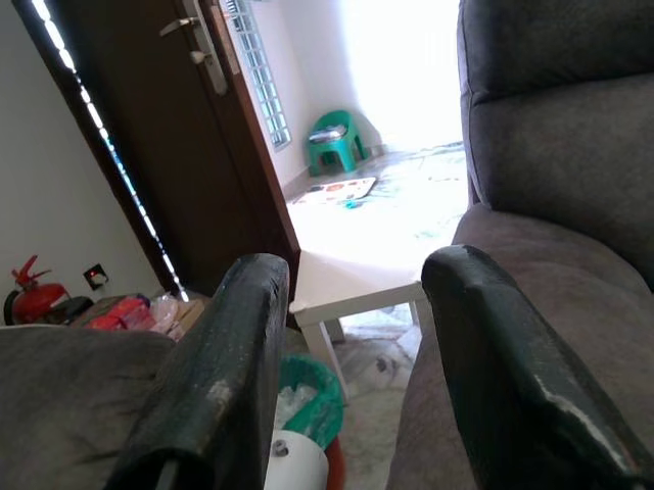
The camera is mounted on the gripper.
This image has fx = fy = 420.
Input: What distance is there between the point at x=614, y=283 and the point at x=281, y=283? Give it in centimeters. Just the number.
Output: 56.3
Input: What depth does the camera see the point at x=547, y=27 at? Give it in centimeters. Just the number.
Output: 57.0
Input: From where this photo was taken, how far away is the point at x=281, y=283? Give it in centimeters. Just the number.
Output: 9.3
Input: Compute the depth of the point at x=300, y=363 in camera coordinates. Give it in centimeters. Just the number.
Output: 91.6
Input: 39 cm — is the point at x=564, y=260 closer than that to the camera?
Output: no
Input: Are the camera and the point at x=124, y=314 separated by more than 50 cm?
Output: yes
